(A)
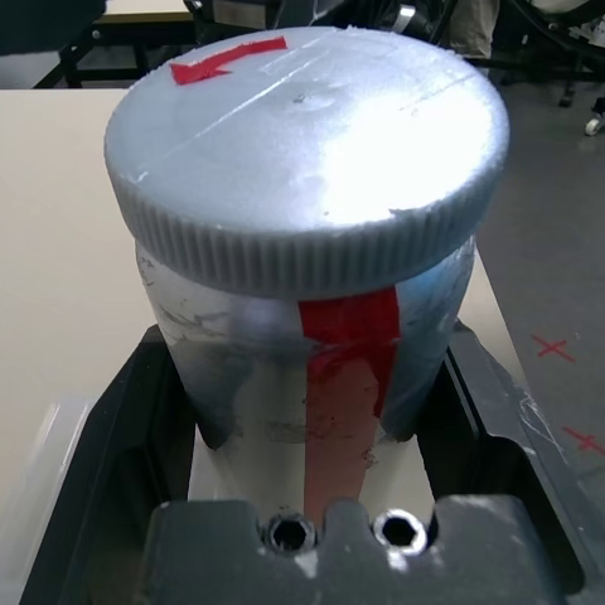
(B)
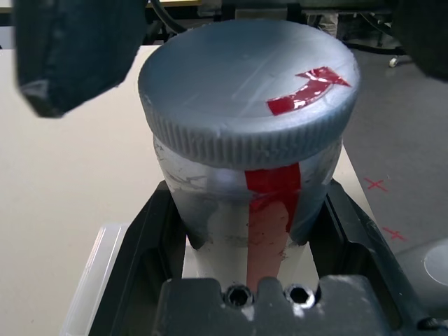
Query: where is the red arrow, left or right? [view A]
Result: left
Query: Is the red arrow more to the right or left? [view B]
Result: right
